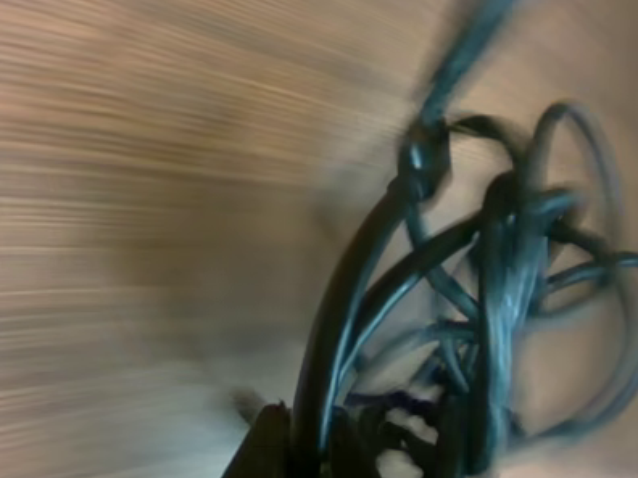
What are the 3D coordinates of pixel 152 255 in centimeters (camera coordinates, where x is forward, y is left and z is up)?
(19.7, 6.4, -0.6)

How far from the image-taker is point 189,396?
0.719 feet

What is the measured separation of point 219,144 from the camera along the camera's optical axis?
0.685ft

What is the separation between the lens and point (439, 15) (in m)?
0.281

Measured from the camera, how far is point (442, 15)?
0.283 m

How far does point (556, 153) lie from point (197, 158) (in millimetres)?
294

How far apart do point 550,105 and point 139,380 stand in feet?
1.077

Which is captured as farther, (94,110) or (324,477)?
(94,110)

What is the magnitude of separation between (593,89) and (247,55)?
324mm

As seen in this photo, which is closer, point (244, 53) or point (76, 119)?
point (76, 119)

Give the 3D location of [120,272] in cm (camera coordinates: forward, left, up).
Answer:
(19.0, 7.3, -1.2)

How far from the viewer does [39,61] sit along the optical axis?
16.2 centimetres

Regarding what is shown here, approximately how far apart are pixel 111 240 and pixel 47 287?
27 mm

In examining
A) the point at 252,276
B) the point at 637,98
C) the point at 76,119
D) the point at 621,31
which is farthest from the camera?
the point at 637,98

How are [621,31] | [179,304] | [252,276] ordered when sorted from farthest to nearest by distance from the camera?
[621,31], [252,276], [179,304]

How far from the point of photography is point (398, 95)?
0.272m

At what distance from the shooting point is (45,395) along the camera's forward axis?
7.09 inches

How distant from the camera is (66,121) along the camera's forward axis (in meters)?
0.170

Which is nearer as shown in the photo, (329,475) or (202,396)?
(329,475)

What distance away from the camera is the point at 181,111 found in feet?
0.642

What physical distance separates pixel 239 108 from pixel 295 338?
0.365ft

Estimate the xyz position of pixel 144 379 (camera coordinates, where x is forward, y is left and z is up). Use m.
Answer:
(0.204, 0.069, -0.056)

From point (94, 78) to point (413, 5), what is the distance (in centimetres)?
16.8
